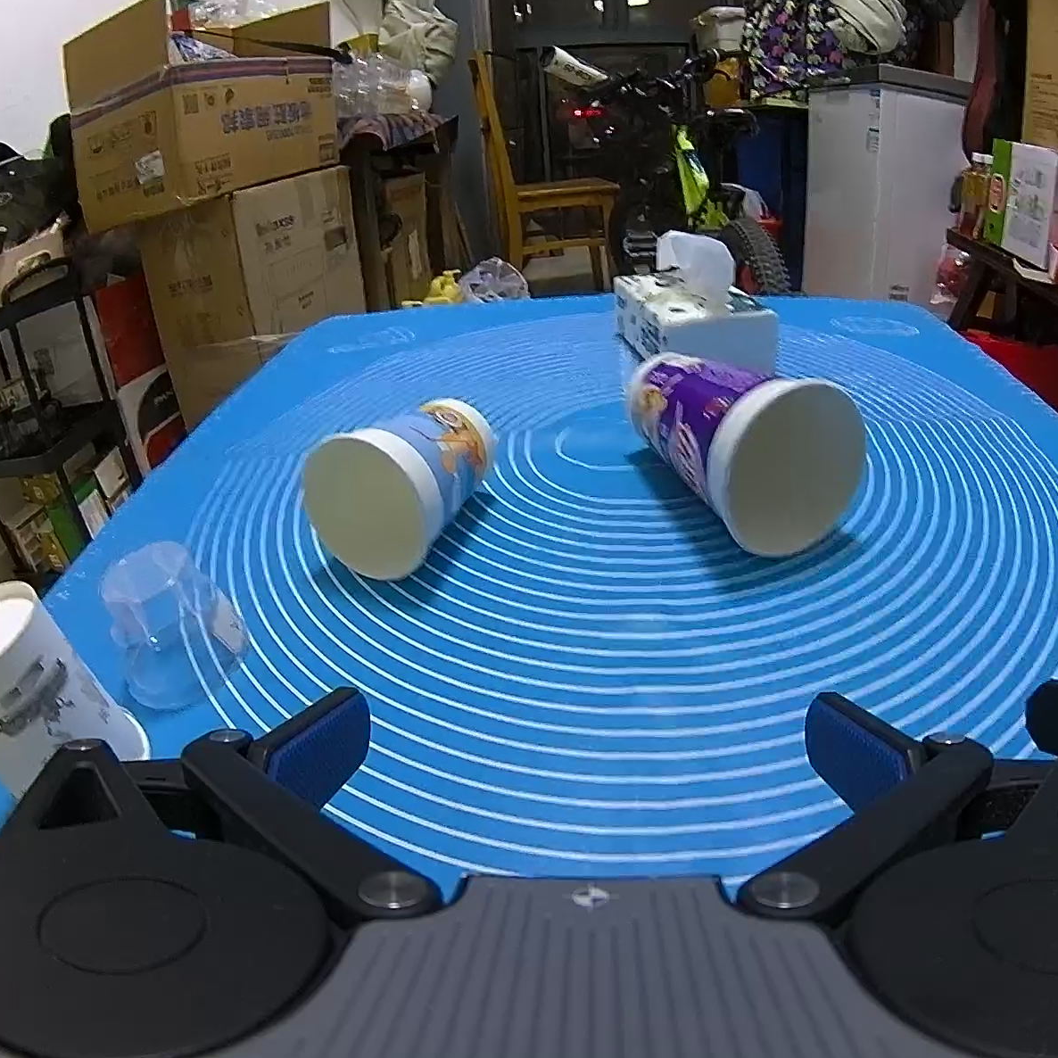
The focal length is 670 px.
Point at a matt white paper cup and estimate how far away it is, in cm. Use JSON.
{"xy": [384, 491], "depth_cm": 26.8}
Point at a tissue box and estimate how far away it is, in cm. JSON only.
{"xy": [657, 313], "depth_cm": 45.1}
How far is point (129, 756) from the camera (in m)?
0.192
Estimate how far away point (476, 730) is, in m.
0.223
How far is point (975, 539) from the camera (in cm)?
29.7
